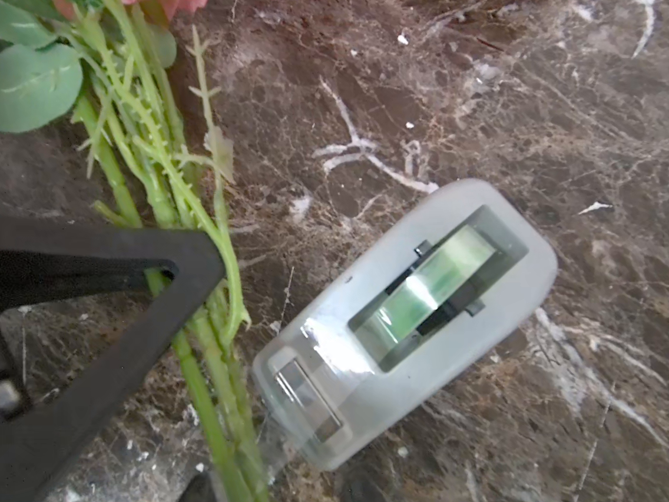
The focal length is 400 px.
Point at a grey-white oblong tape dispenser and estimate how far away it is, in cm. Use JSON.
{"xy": [457, 273], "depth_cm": 12.8}
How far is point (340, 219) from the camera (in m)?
0.20
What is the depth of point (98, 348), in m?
0.18
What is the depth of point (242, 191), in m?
0.20
